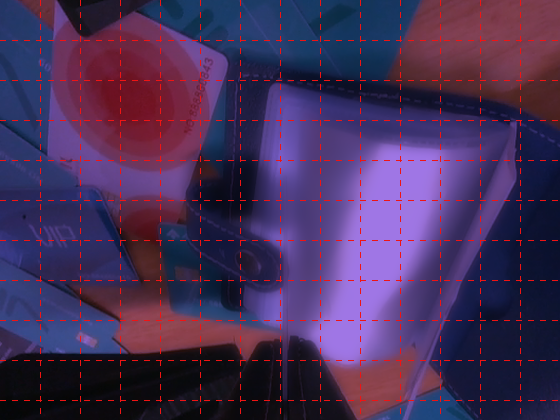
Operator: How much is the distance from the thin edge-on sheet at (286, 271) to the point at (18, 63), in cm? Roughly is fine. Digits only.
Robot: 11
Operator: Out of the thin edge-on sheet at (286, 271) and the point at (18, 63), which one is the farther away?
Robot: point at (18, 63)
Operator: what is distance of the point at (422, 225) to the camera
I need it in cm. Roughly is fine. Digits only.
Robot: 12
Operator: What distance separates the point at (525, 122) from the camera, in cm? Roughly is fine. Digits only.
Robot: 11
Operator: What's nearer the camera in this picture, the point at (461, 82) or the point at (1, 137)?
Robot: point at (461, 82)
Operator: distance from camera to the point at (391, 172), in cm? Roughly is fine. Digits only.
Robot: 11
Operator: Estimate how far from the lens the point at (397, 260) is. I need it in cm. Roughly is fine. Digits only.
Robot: 12
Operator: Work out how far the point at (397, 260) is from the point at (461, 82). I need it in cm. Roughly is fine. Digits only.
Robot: 5
